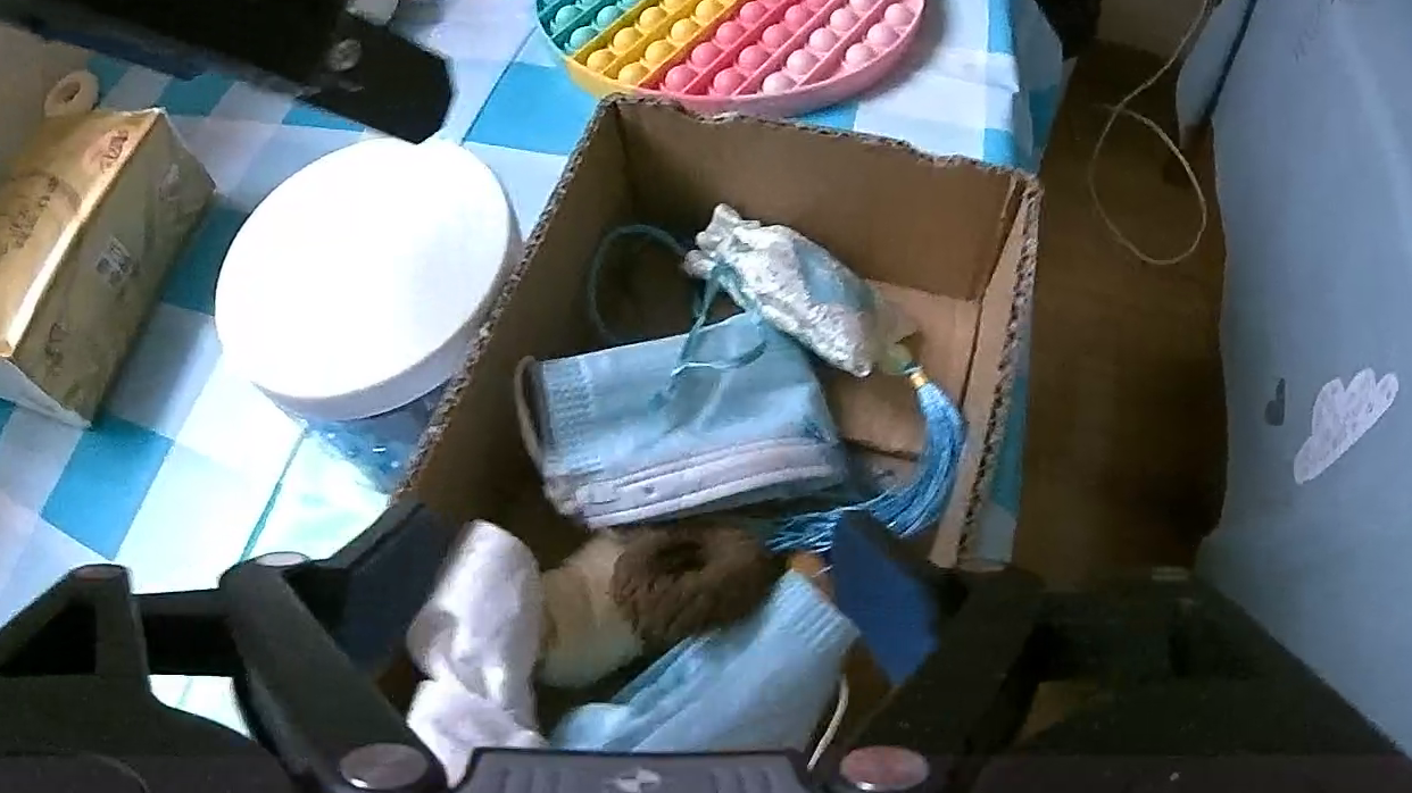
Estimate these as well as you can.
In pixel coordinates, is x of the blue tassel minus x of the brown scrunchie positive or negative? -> positive
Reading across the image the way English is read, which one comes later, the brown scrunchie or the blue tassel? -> the blue tassel
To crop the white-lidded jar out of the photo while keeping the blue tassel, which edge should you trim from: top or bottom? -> top
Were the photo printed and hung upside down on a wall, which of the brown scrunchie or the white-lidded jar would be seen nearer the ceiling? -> the brown scrunchie
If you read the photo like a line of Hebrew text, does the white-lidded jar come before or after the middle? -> after
